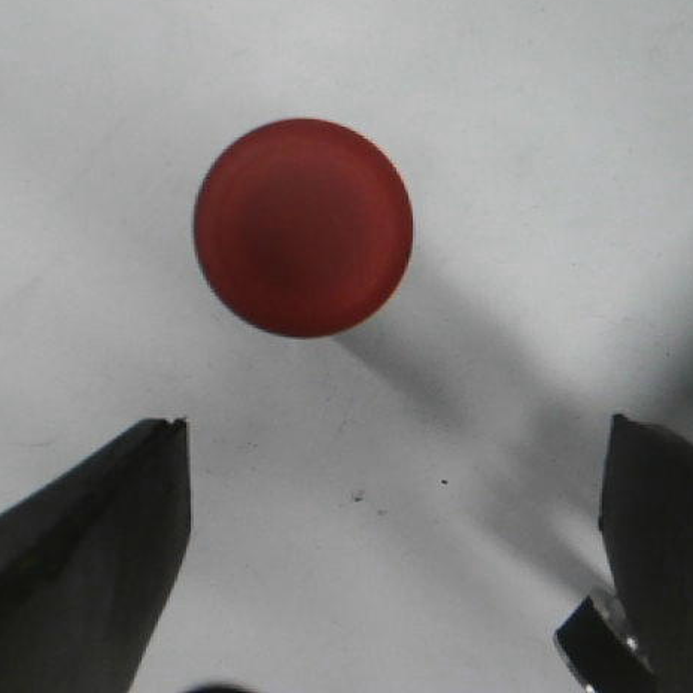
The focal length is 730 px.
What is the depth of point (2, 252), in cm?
19.4
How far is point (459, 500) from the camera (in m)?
0.212
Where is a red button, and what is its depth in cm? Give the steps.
Location: (303, 209)
Edges: (195, 228), (412, 228)
Span in the image = 412 - 195 = 217 px
Actual span ≈ 3.7 cm
Depth = focal length * actual span / span in the image = 730 * 3.7 / 217 = 12.4 cm
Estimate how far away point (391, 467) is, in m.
0.209
